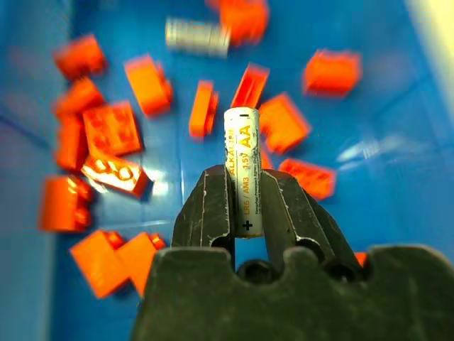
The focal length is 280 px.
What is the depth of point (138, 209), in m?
0.168
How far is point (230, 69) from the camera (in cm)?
20.2
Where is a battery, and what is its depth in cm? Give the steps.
Pixel: (243, 160)
Endpoints: (240, 107), (247, 237)
Apparent span = √((247 - 240)² + (237 - 107)²) = 130 px
True span ≈ 4.8 cm
Distance from the camera = focal length · true span / apparent span = 280 · 4.8 / 130 = 10.3 cm
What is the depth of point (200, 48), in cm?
20.3
